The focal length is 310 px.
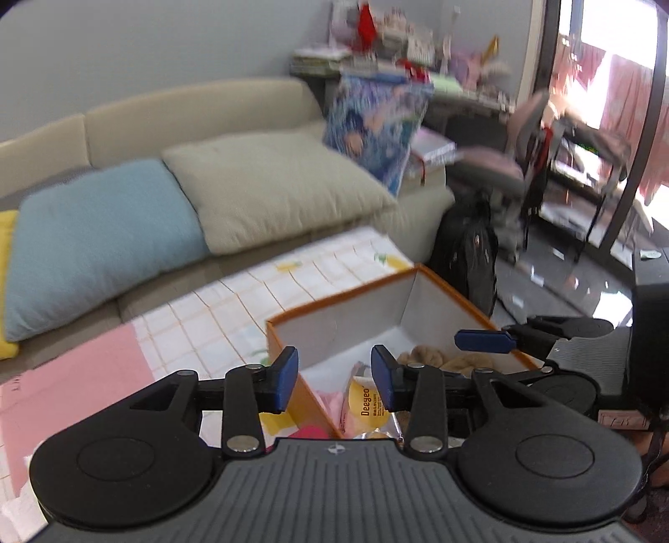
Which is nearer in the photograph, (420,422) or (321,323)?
(420,422)

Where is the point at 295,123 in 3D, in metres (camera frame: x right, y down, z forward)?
(-0.171, -0.669, 1.214)

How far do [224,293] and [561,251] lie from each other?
1.943m

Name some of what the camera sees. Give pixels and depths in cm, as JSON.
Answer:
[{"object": "brown plush", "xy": [422, 355], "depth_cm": 35.0}]

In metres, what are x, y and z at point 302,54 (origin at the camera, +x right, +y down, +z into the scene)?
(-0.154, -1.041, 1.168)

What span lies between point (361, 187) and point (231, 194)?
28.1 cm

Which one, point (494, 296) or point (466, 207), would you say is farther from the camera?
point (494, 296)

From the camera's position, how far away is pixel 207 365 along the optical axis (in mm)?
371

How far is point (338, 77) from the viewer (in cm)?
114.0

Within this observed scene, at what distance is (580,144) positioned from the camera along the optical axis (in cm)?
118.5

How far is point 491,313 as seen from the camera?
1.030 m

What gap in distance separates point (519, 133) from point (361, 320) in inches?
50.70

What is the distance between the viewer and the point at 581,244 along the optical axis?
1.441 metres

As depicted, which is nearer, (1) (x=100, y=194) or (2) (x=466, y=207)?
(1) (x=100, y=194)

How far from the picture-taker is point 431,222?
0.916 meters

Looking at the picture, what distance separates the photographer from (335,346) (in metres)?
0.388

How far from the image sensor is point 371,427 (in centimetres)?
29.4

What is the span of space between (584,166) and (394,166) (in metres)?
2.031
